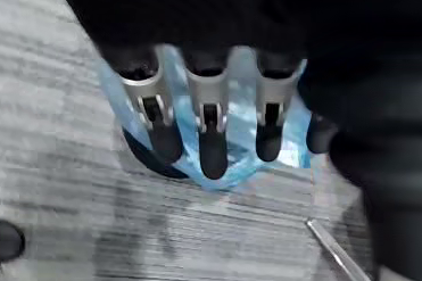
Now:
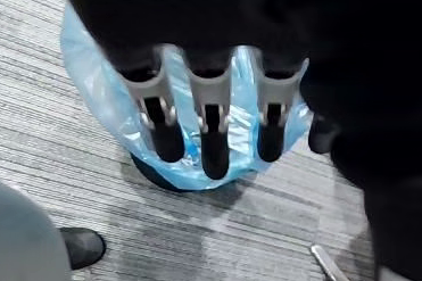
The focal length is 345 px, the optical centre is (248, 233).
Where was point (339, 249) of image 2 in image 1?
[333, 222]
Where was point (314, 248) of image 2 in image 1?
[310, 223]
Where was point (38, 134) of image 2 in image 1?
[32, 130]
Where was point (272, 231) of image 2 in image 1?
[270, 209]
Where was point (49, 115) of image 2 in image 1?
[41, 108]
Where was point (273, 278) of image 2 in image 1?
[274, 254]
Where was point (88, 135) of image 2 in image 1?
[83, 127]
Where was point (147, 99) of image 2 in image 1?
on the gripper
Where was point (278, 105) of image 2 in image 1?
on the gripper
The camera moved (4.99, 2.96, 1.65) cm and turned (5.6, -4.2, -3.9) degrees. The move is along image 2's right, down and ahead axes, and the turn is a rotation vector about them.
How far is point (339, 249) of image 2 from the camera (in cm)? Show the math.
Same point in image 1: (333, 222)
Lens distortion: small
Without the rotation = (333, 222) rotated by (-5.6, 4.2, 3.9) degrees = (360, 263)
Disparity in x = 360 − 339 = 21 px
Pixels from centre = 360 − 248 = 112 px
Depth = (focal length × move right − pixels from centre × move ahead) / disparity = (345 × 4.99 − 112 × 1.65) / 21 = (1721.55 − 184.8) / 21 = 1536.75 / 21 = 73.2 cm
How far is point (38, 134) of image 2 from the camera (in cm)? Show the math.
Same point in image 1: (32, 130)
Lens distortion: small
Without the rotation = (32, 130) rotated by (-5.6, 4.2, 3.9) degrees = (76, 157)
Disparity in x = 76 − 38 = 38 px
Pixels from centre = 76 − 248 = -172 px
Depth = (focal length × move right − pixels from centre × move ahead) / disparity = (345 × 4.99 − (-172) × 1.65) / 38 = (1721.55 − (-283.8)) / 38 = 2005.35 / 38 = 52.8 cm
